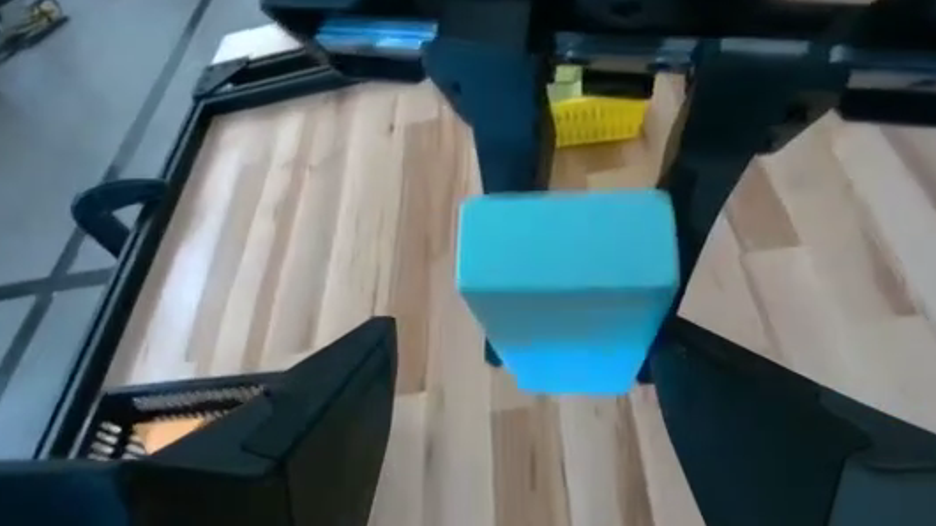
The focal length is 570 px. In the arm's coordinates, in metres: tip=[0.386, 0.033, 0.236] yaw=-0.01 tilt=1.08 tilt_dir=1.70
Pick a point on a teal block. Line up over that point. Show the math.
Teal block: at (567, 265)
Going straight down, the gripper lands at: (532, 345)
Gap right in the picture ≈ 0.010 m
Gap up in the picture ≈ -0.009 m (measured parallel to the ground, though from here the point appears above the landing spot)
Picture right, in the arm's axes = (cos(yaw), sin(yaw)) = (cos(-0.01), sin(-0.01)) = (1.000, -0.010)
Picture up, in the arm's axes = (-sin(yaw), cos(yaw)) = (0.010, 1.000)
Move = gap right × picture right + gap up × picture up = 0.010 × (1.000, -0.010) + (-0.009) × (0.010, 1.000) = (0.010, -0.009) m
Target = tip + move = (0.386, 0.033) + (0.010, -0.009) = (0.396, 0.024) m
Distance to move = √(0.010² + (-0.009)²) = 0.013 m
Already lined up (within 0.02 m)? 0.013 < 0.02, so yes
